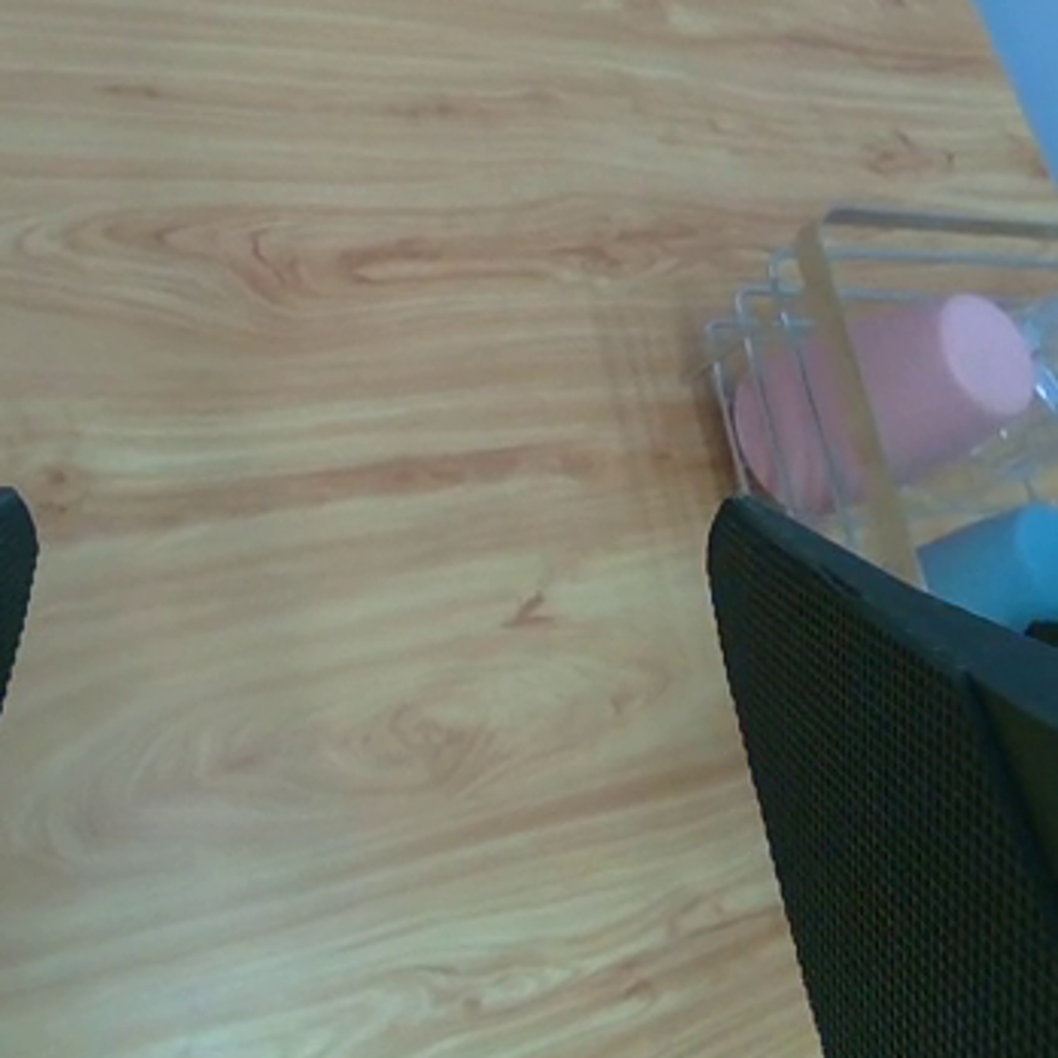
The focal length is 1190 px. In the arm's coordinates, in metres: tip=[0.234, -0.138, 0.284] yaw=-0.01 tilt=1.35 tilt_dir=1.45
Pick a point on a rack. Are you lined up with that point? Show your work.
Rack: at (816, 275)
Where the gripper would land if lowered vertically: (5, 773)
Error right in the picture ≈ 0.274 m
Error up in the picture ≈ 0.195 m
Picture right, in the arm's axes = (cos(yaw), sin(yaw)) = (cos(-0.01), sin(-0.01)) = (1.000, -0.010)
Picture up, in the arm's axes = (-sin(yaw), cos(yaw)) = (0.010, 1.000)
Move = error right * picture right + error up * picture up = 0.274 * (1.000, -0.010) + 0.195 * (0.010, 1.000) = (0.276, 0.192) m
Target = tip + move = (0.234, -0.138) + (0.276, 0.192) = (0.510, 0.054) m
Distance to move = sqrt(0.276^2 + 0.192^2) = 0.336 m
Lined up (within 0.02 m)? 0.336 >= 0.02, so no
